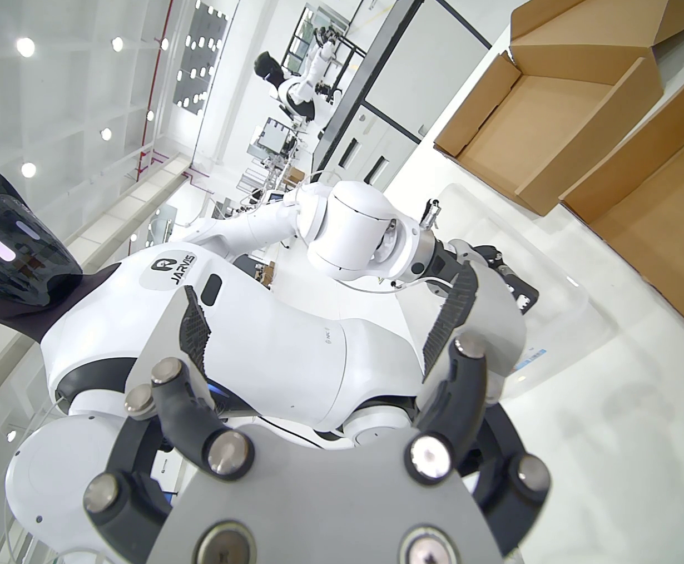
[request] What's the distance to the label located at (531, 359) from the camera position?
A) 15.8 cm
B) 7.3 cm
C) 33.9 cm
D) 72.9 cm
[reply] C) 33.9 cm
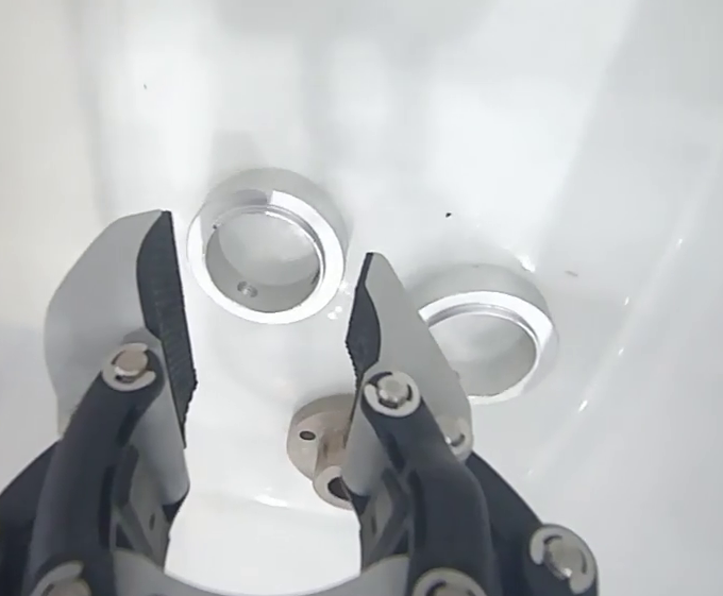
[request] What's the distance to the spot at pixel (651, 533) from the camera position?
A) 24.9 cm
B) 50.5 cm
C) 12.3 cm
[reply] A) 24.9 cm
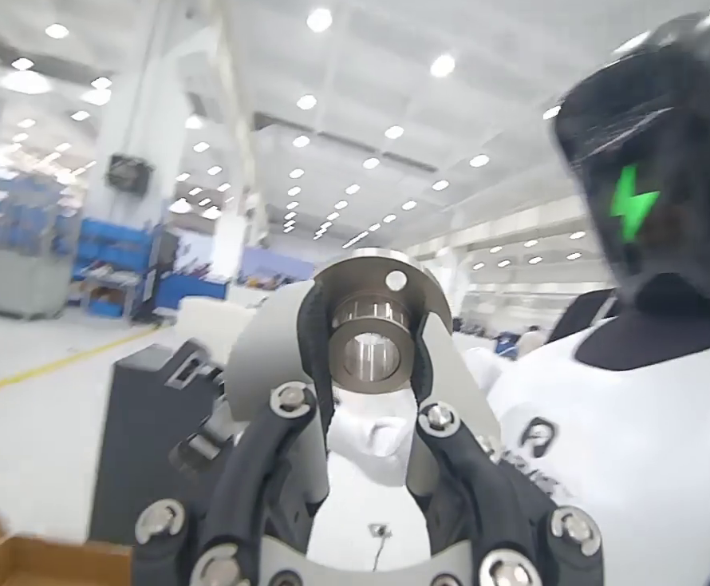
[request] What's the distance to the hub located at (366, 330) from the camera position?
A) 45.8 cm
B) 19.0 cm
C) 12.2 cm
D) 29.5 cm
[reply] C) 12.2 cm
